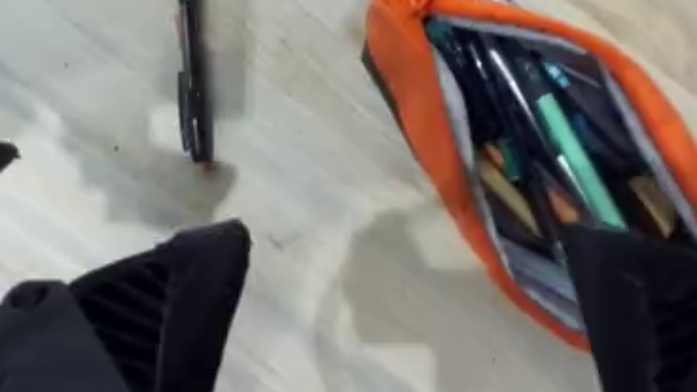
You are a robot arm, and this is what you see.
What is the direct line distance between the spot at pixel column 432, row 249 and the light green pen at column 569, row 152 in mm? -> It comes to 99 mm.
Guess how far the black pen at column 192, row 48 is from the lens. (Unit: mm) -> Close to 412 mm.
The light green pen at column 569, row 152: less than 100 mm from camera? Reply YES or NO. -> NO
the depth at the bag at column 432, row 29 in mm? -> The depth is 305 mm.
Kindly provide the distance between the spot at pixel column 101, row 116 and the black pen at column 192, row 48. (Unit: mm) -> My estimate is 71 mm.
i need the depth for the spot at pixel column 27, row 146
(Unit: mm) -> Maybe 439 mm.
